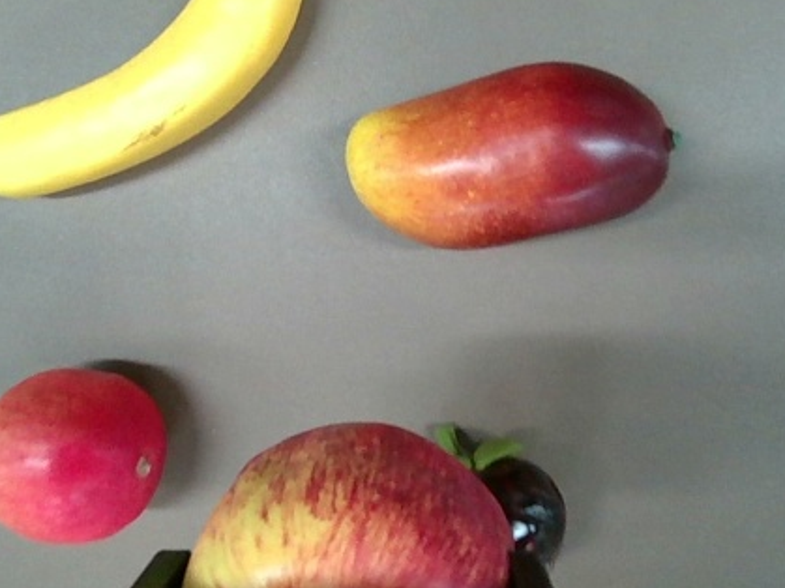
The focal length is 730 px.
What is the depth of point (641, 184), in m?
0.26
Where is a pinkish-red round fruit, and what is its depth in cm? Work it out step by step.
Pixel: (70, 455)
Edges: (68, 369), (68, 543)
Span in the image = 543 - 369 = 174 px
Actual span ≈ 7.4 cm
Distance from the camera = focal length * actual span / span in the image = 730 * 7.4 / 174 = 31.0 cm
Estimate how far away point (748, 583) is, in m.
0.34
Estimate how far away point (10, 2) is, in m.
0.32
